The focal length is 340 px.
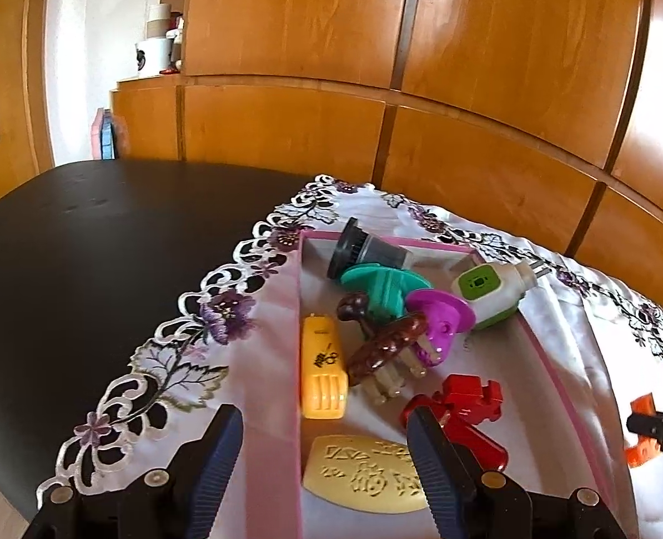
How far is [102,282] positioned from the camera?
285mm

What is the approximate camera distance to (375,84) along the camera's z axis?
485 mm

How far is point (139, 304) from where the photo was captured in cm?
26.5

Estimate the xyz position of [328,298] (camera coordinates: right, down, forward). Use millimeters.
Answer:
(-3, 24, 290)

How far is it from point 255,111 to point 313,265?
37.5 cm

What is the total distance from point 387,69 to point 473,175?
0.22 meters

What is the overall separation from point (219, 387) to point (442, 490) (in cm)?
17.1

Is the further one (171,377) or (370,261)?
(370,261)

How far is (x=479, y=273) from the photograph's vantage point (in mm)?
279

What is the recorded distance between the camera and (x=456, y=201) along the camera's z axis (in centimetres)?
55.3

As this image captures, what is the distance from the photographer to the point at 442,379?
232 millimetres

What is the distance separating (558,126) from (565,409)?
1.503 ft

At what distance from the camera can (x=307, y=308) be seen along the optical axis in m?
0.28

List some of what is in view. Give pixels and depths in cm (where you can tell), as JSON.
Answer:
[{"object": "dark table", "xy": [76, 239], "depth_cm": 35.0}, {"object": "red toy", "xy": [465, 411], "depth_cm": 18.9}, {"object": "orange toy", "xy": [643, 439]}, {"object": "tray", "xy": [271, 433], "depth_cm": 18.3}, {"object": "dark cylinder", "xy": [365, 253], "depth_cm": 28.5}]

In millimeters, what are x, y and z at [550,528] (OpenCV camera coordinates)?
(54, 58, 51)

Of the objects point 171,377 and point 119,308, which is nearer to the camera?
point 171,377

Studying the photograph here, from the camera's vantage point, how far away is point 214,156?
0.61 metres

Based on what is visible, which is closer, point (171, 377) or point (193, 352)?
point (171, 377)
